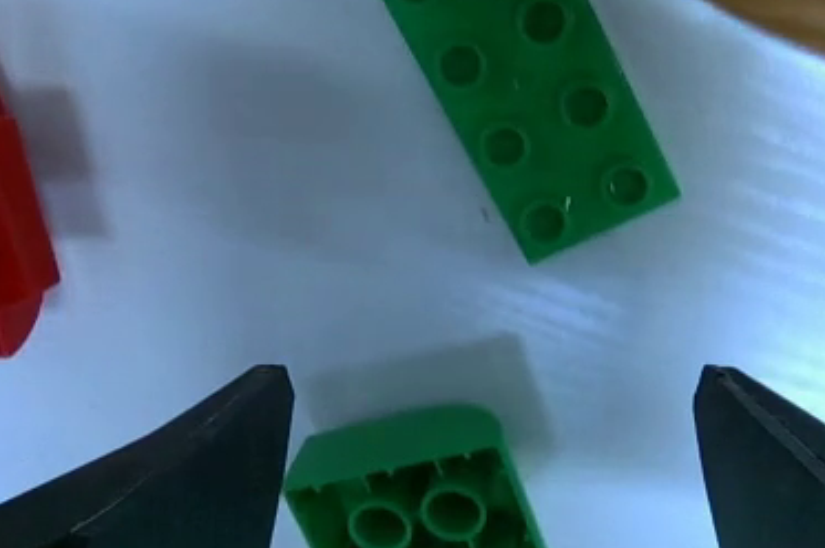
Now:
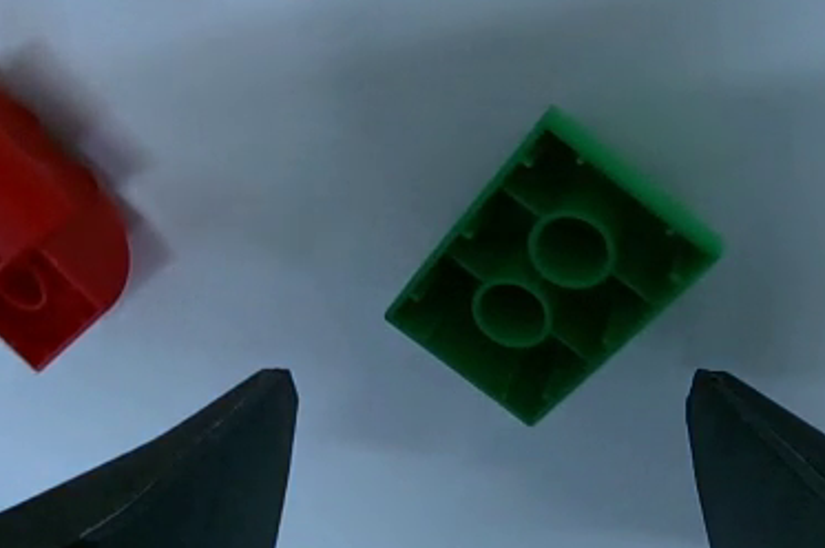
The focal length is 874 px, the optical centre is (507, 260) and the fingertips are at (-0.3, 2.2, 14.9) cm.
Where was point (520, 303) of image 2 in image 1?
[387, 523]
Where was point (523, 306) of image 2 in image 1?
[388, 525]
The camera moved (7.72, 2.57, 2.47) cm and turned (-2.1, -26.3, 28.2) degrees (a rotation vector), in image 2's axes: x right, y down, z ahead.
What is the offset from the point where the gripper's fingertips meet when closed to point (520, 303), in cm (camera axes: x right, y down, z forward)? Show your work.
Same point in image 1: (387, 523)
Lens distortion: small
With the camera's turn undone = (387, 523) rotated by (2.1, 26.3, -28.2) degrees = (926, 432)
Shift in x = 926 - 520 = 406 px
Pixels from centre = 926 - 507 = 419 px
Depth = (focal length * move right - pixels from centre * move ahead) / shift = (874 * 7.72 - 419 * 2.47) / 406 = (6747.28 - 1034.93) / 406 = 5712.35 / 406 = 14.1 cm
Right of the camera = (x - centre x) * depth / focal length = (520 - 507) * 14.1 / 874 = 0.2 cm
Down from the camera = (y - centre y) * depth / focal length = (303 - 260) * 14.1 / 874 = 0.7 cm
From the fingertips = (right, down, depth) - fingertips = (0.2, 0.7, 14.1) - (-0.3, 2.2, 14.9) = (0.5, -1.5, -0.8) cm
Between the fingers? maybe
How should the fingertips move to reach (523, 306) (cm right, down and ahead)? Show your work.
Same point in image 1: (388, 525)
Lens distortion: small
With the camera's turn undone = (388, 525) rotated by (2.1, 26.3, -28.2) degrees = (928, 434)
Shift in x = 928 - 523 = 405 px
Pixels from centre = 928 - 507 = 421 px
Depth = (focal length * move right - pixels from centre * move ahead) / shift = (874 * 7.72 - 421 * 2.47) / 405 = (6747.28 - 1039.87) / 405 = 5707.41 / 405 = 14.1 cm
Right of the camera = (x - centre x) * depth / focal length = (523 - 507) * 14.1 / 874 = 0.3 cm
Down from the camera = (y - centre y) * depth / focal length = (306 - 260) * 14.1 / 874 = 0.7 cm
From the fingertips = (right, down, depth) - fingertips = (0.3, 0.7, 14.1) - (-0.3, 2.2, 14.9) = (0.6, -1.5, -0.8) cm
Between the fingers? maybe
